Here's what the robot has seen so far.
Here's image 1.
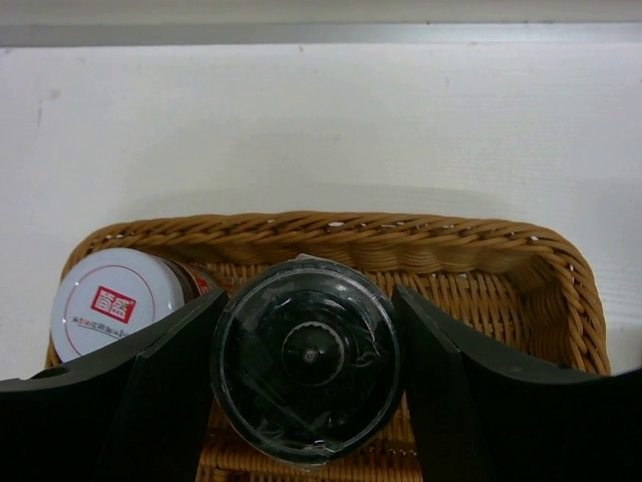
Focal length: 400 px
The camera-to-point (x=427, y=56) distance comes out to 0.299 metres.
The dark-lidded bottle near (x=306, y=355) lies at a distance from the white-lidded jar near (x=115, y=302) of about 0.108 metres.
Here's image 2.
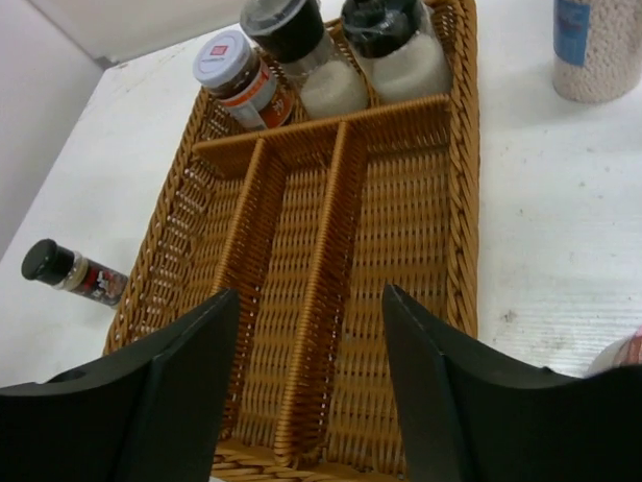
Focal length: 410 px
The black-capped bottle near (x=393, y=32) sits 0.281 metres from the camera.
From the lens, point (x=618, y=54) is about 0.270 metres away.
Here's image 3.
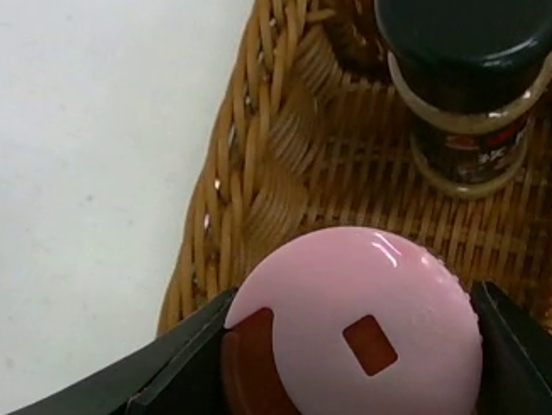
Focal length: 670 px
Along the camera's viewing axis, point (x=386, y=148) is 0.237 metres out.
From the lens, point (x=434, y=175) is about 0.216 metres away.
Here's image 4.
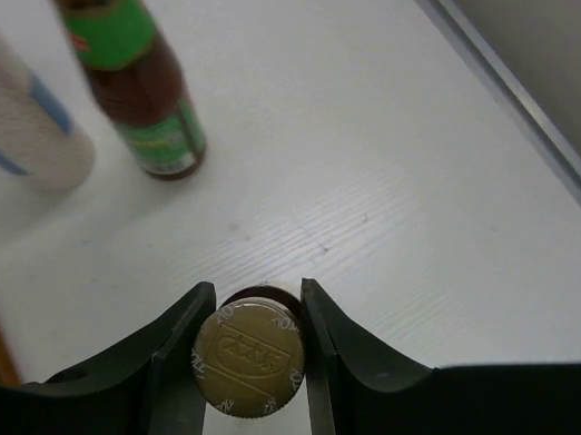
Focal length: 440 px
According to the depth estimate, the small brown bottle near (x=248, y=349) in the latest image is 0.100 metres from the camera.
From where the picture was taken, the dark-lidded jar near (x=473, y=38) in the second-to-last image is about 0.129 metres away.
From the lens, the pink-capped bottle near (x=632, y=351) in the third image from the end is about 0.153 metres away.
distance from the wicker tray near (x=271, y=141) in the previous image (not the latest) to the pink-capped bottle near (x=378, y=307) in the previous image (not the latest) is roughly 0.101 metres
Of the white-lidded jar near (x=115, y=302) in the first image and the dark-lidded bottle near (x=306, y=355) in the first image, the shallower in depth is the dark-lidded bottle.
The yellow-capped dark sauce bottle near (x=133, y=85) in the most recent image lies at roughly 0.217 metres from the camera.
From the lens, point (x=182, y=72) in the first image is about 0.323 metres away.
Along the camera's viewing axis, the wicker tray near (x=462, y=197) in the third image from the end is 0.254 metres out.
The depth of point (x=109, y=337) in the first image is 0.174 metres.
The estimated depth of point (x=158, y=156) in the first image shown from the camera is 0.309 metres.
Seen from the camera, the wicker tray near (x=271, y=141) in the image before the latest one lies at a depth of 0.206 metres.
